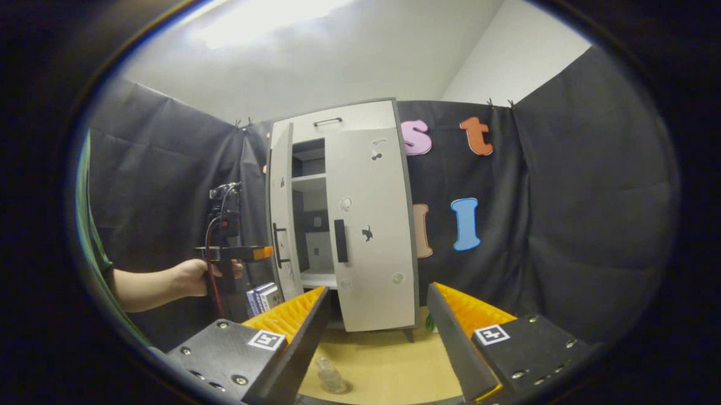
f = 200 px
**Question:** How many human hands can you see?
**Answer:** Just one hand

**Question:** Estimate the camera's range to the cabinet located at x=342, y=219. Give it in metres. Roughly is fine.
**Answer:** Roughly 0.66m.

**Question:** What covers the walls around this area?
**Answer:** The walls around the area are covered with black fabric or sheeting.

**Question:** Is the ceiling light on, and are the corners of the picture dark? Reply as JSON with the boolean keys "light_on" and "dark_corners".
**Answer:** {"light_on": true, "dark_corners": true}

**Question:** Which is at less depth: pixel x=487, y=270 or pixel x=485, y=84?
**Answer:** Pixel x=487, y=270.

